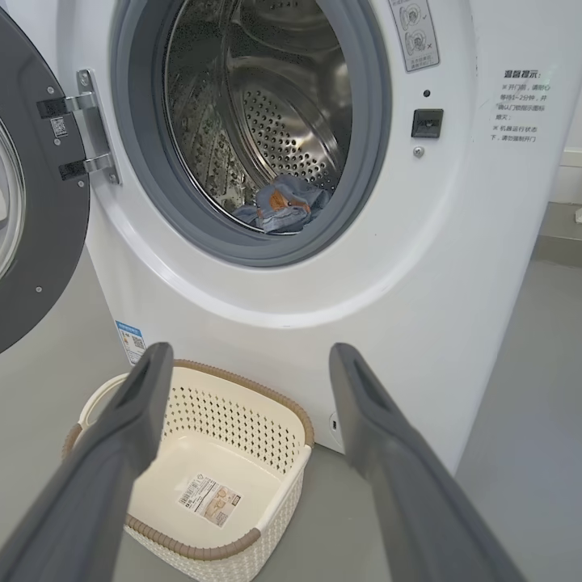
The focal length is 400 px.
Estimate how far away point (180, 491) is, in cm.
55.2
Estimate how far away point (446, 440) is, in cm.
42.8
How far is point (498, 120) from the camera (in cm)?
26.6
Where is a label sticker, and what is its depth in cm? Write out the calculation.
Pixel: (211, 499)
Edge pixels: (187, 487), (232, 511)
Apparent span = sqrt((232 - 187)^2 + (511 - 487)^2) = 51 px
Actual span: about 7.0 cm
Distance from the camera = focal length * actual span / apparent span = 400 * 7.0 / 51 = 54.9 cm
